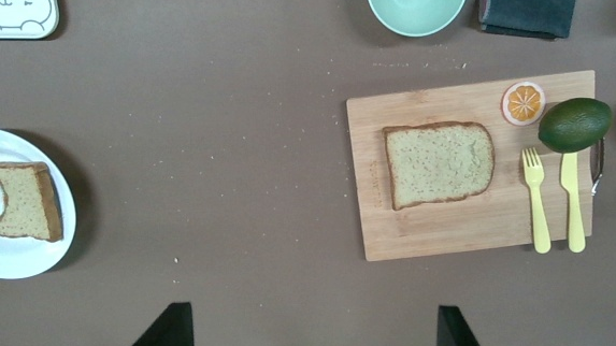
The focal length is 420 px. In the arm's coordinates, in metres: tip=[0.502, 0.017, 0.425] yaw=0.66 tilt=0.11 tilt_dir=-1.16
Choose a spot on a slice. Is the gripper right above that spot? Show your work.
Slice: at (438, 161)
Going straight down, the gripper lands at: (343, 140)
Error right in the picture ~ 0.127 m
Error up in the picture ~ -0.024 m
Picture right, in the arm's axes = (cos(yaw), sin(yaw)) = (cos(0.66), sin(0.66)) = (0.790, 0.613)
Picture up, in the arm's axes = (-sin(yaw), cos(yaw)) = (-0.613, 0.790)
Move = error right * picture right + error up * picture up = 0.127 * (0.790, 0.613) + (-0.024) * (-0.613, 0.790) = (0.115, 0.059) m
Target = tip + move = (0.502, 0.017) + (0.115, 0.059) = (0.617, 0.076) m
Distance to move = sqrt(0.115**2 + 0.059**2) = 0.129 m
Lined up (within 0.02 m)? 0.129 >= 0.02, so no
